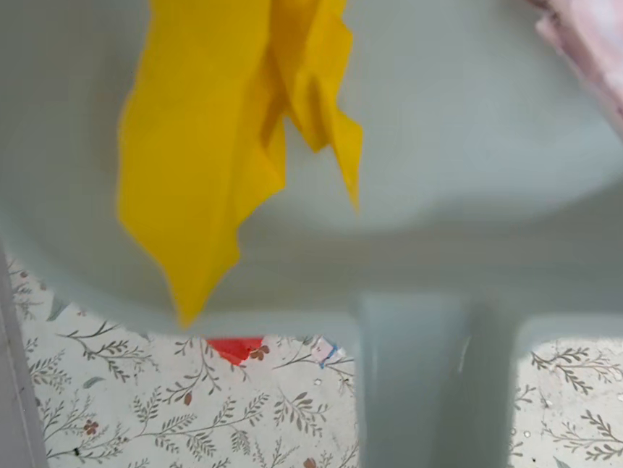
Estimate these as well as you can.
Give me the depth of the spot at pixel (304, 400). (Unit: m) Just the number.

0.445

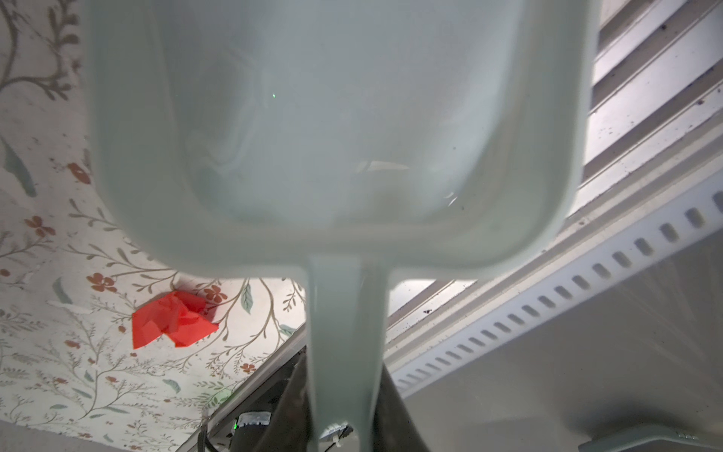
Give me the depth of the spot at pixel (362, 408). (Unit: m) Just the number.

0.069

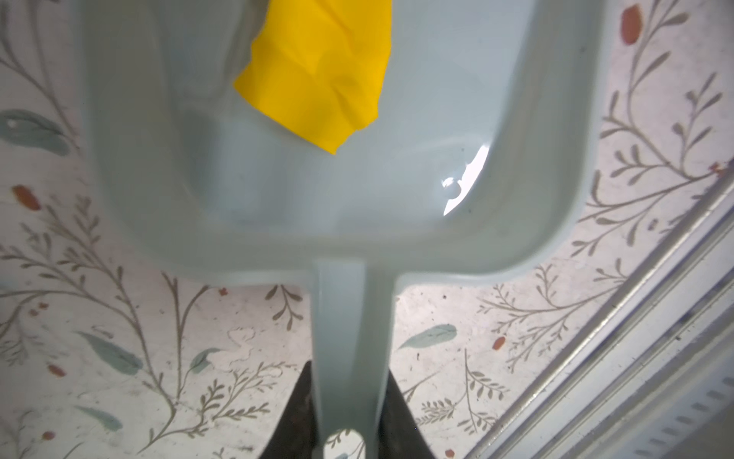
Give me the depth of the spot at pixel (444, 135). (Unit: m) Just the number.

0.088

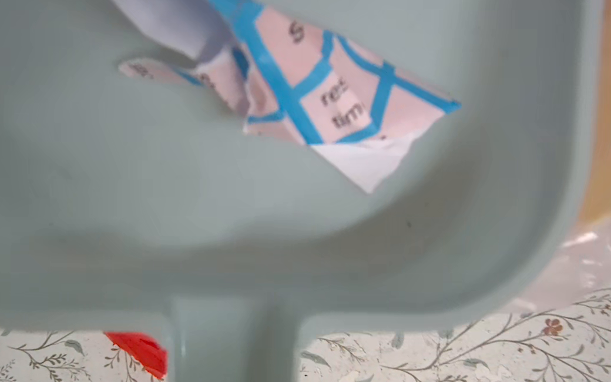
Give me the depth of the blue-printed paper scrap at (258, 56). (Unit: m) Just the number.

0.076

